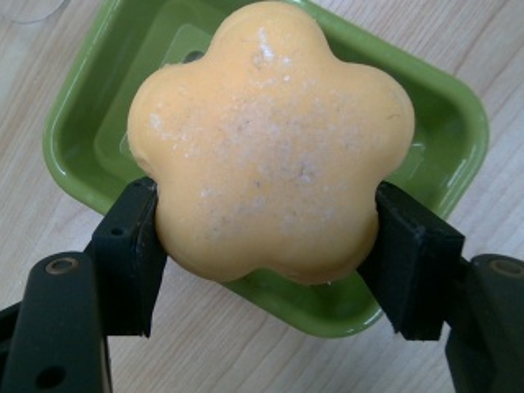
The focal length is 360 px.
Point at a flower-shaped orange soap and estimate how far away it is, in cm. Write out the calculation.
Location: (272, 125)
Edge pixels: (182, 264), (338, 59)
Apparent span = sqrt((338 - 182)^2 + (264 - 59)^2) = 258 px
Real span: about 5.6 cm
Distance from the camera = focal length * real span / apparent span = 360 * 5.6 / 258 = 7.8 cm
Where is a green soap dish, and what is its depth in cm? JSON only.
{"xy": [146, 33], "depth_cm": 13.8}
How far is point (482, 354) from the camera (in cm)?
6.3
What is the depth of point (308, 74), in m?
0.073
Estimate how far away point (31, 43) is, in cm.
15.4
